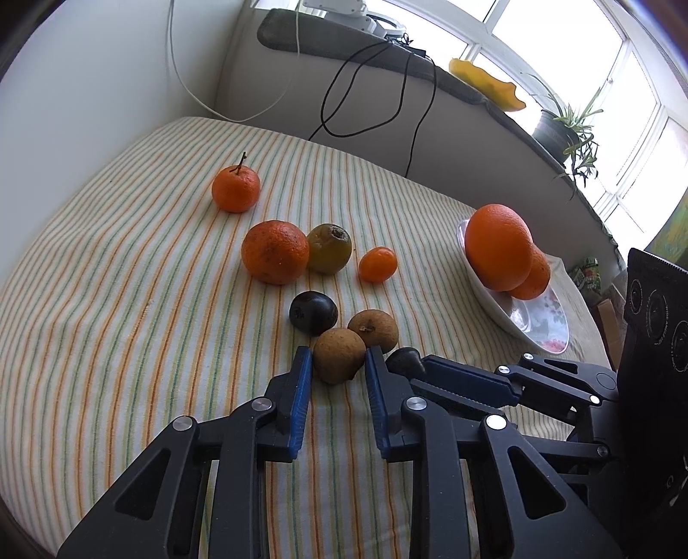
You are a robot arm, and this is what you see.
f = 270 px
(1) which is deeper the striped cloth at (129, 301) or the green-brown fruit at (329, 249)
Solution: The green-brown fruit.
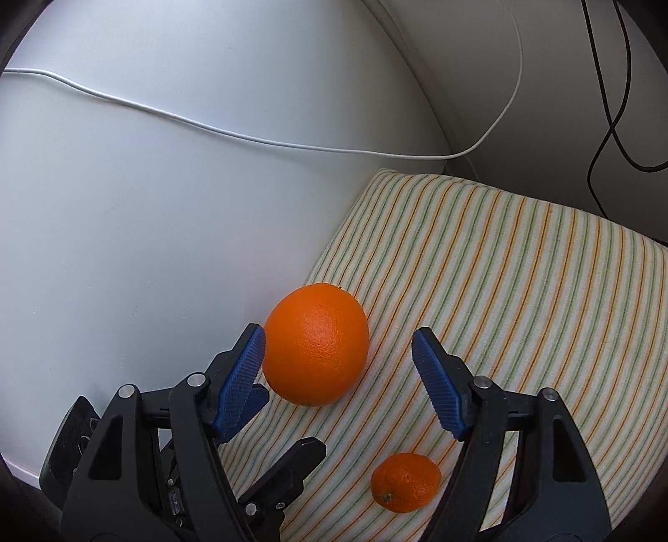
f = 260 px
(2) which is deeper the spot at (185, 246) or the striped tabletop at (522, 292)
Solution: The spot at (185, 246).
